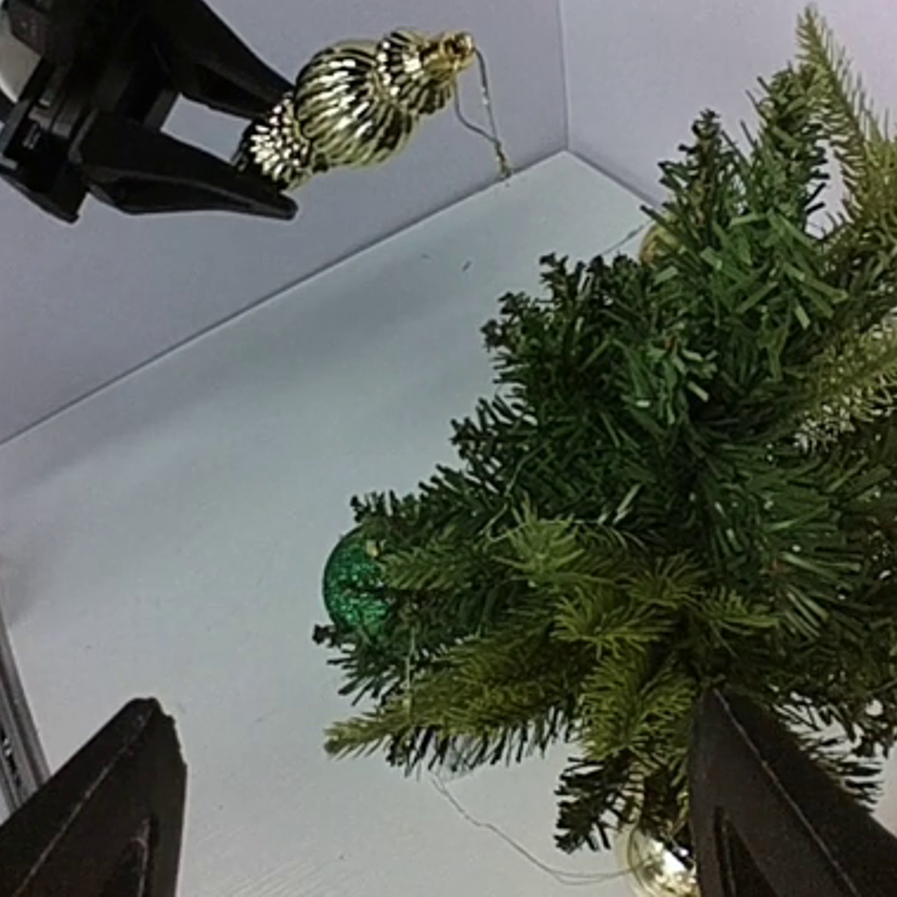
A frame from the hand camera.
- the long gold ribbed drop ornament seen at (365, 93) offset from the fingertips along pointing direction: 6.7 in
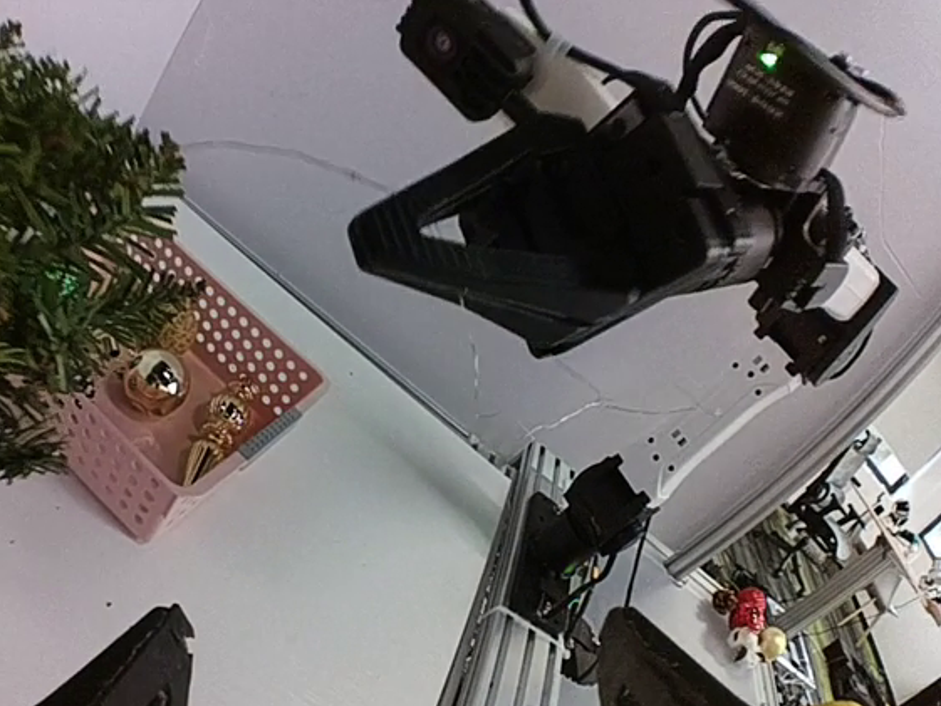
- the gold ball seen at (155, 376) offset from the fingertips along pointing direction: 12.4 in
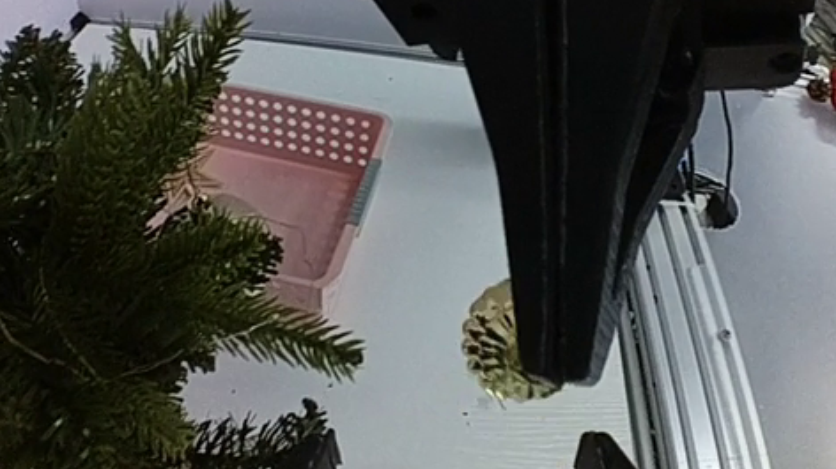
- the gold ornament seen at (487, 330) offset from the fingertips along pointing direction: 0.7 in
